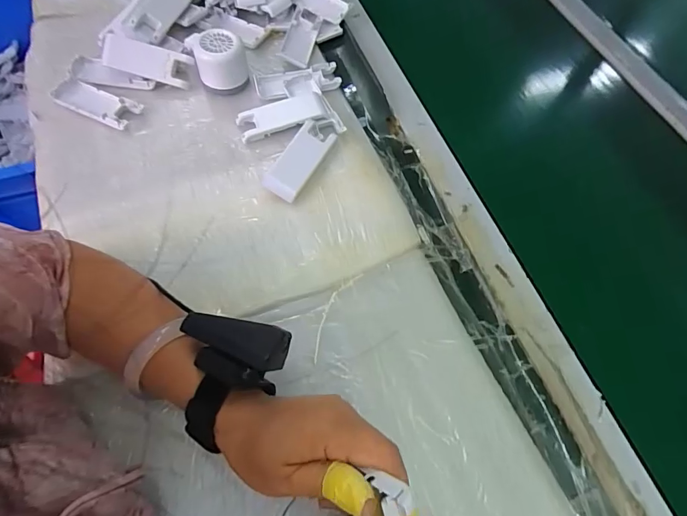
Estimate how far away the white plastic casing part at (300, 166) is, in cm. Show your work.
Opposite edges: (316, 121), (268, 190)
Actual size: about 9.1 cm
Size in pixels = sqrt((316 - 268)^2 + (190 - 121)^2) = 84 px
Focal length: about 420 px
Depth = focal length * actual size / size in pixels = 420 * 9.1 / 84 = 45.5 cm
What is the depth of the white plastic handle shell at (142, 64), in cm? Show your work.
Opposite edges: (104, 37), (193, 65)
Actual size: about 11.5 cm
Size in pixels = sqrt((193 - 104)^2 + (65 - 37)^2) = 93 px
Depth = focal length * actual size / size in pixels = 420 * 11.5 / 93 = 51.9 cm
